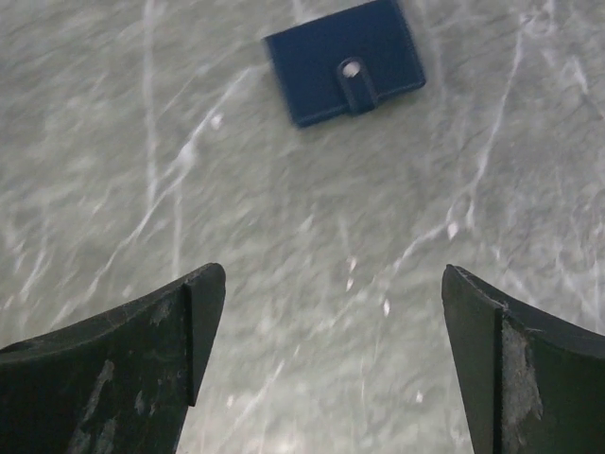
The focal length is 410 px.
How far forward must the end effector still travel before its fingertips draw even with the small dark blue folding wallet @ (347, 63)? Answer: About 0.198m
